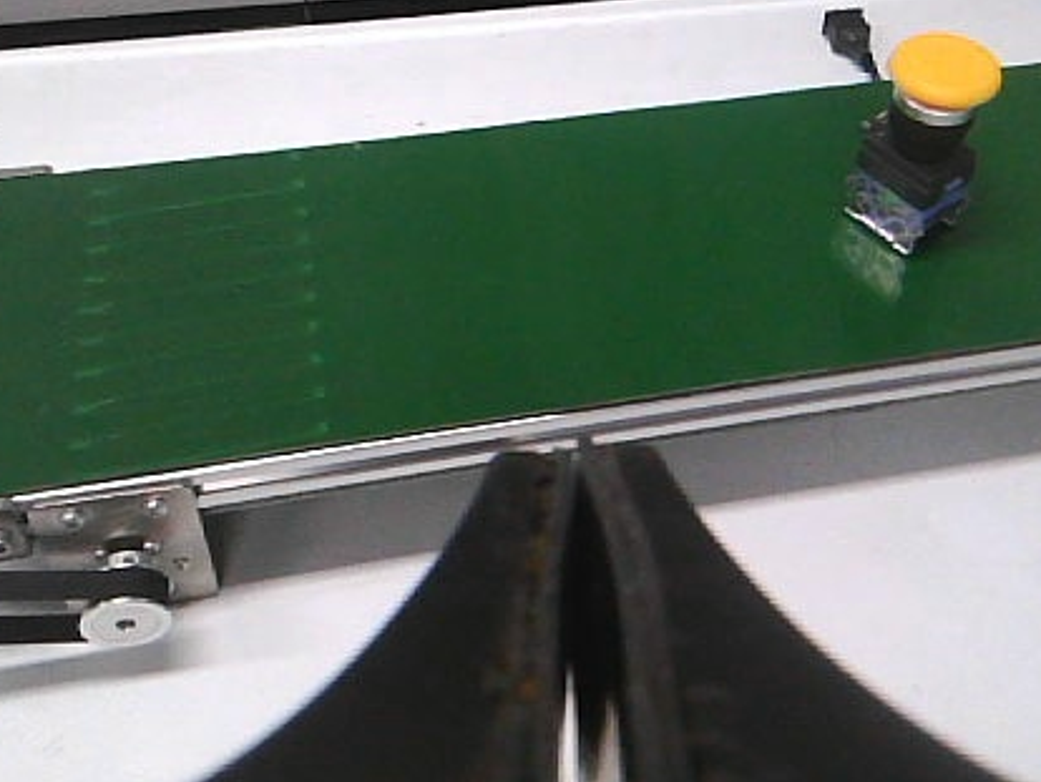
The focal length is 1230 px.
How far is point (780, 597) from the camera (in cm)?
43.6
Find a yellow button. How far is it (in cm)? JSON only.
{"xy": [944, 69], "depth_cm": 41.6}
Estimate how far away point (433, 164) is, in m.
0.486
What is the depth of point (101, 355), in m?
0.415
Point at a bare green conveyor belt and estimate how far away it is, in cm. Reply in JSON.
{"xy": [71, 328], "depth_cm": 42.3}
